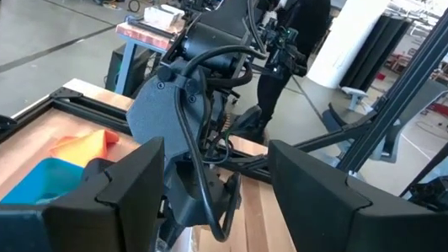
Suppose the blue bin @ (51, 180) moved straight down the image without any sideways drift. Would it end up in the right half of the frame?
No.
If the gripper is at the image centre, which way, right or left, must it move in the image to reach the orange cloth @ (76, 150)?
Left.
